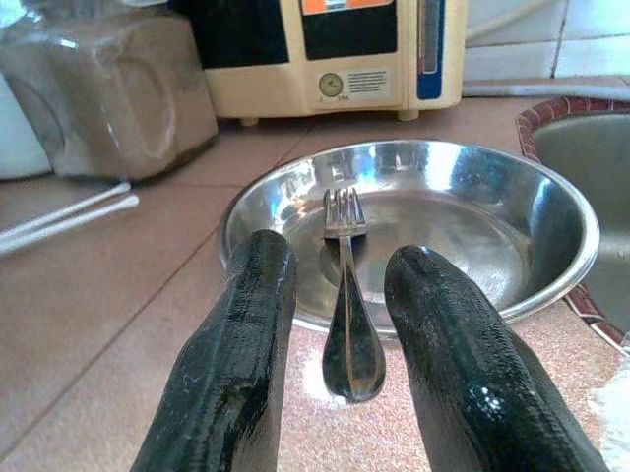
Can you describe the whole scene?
A shiny metal bowl with a fork leaning over its rim sits on a speckled, pinkish-brown counter, with two dark gripper fingers on either side of the fork's handle. Behind it are a cream-coloured appliance and a clear container with brown contents. A metal basin with a dark red patterned edge is on the right.

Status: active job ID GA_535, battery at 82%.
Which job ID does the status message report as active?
The active job ID is GA_535.

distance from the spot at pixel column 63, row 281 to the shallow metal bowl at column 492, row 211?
24.3 centimeters

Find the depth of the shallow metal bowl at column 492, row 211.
21.1 centimeters

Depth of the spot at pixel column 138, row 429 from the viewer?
14.3 centimeters

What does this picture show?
It shows two dark gripper fingers in front of a fork resting in a shiny metal bowl on a countertop.

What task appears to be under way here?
The gripper seems to be picking up the fork or placing it in the bowl.

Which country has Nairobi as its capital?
Kenya

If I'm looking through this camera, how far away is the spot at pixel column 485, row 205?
21.5 centimeters

